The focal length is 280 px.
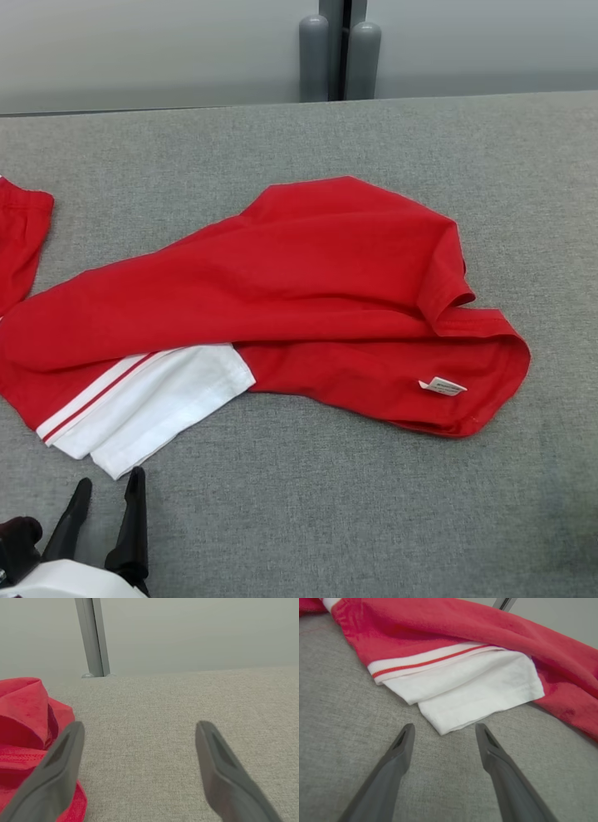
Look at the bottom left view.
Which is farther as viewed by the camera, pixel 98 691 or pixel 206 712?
pixel 98 691

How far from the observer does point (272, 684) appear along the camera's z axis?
36.4cm

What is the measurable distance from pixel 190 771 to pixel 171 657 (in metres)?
0.50

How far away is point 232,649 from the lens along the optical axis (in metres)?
0.67

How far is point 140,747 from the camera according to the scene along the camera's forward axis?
25.4 cm

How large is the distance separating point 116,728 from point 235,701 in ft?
0.47

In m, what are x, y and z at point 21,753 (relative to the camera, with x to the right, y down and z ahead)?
(-0.090, 0.031, 0.190)

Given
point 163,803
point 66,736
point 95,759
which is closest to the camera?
point 66,736

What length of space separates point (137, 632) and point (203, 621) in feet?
0.51

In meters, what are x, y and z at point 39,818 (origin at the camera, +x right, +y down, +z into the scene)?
(-0.028, 0.027, 0.068)

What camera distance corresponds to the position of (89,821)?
18.9cm

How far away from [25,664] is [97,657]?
19.8 centimetres

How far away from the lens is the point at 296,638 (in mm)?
652

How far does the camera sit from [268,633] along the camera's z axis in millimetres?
649

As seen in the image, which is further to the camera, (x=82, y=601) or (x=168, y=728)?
(x=82, y=601)

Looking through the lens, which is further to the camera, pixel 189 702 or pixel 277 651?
pixel 277 651

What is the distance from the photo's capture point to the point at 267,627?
644mm

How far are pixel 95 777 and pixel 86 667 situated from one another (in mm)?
548

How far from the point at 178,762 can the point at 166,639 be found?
48.3 centimetres

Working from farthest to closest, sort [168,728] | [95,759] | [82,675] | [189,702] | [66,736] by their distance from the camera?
[82,675] > [189,702] > [168,728] > [95,759] > [66,736]

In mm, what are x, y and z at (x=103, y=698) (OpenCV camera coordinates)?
(-57, -13, 342)

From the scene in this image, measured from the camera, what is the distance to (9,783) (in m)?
0.19

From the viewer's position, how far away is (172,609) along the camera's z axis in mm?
630
